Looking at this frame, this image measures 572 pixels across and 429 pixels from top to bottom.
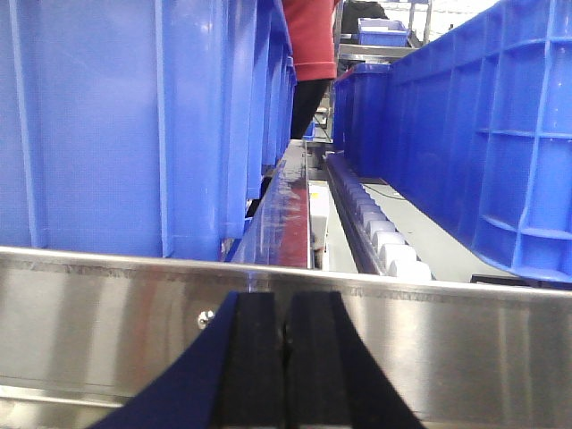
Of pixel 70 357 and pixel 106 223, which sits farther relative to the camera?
pixel 106 223

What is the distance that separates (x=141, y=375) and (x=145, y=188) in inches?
3.52

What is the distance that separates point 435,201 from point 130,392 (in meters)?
0.286

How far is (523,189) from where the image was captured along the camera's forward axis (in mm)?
248

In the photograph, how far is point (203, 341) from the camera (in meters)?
0.086

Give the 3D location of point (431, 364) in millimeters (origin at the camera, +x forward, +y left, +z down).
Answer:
(202, -71, 77)

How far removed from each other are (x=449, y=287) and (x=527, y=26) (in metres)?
0.147

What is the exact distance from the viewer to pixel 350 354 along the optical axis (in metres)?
0.082

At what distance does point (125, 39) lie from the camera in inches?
8.03

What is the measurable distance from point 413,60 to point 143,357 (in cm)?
41.5

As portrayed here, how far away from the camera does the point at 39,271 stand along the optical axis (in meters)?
0.200

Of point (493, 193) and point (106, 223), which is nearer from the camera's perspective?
point (106, 223)

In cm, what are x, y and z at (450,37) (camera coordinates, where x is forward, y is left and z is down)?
(35.8, -14.1, -12.7)

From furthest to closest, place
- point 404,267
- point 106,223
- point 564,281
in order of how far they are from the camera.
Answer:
point 404,267 > point 564,281 > point 106,223

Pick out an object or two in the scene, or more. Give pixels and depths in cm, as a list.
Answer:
- roller track [376,222]: 44.7 cm

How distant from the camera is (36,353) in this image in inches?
8.15

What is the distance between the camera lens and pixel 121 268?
0.199 m

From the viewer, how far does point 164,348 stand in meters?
0.203
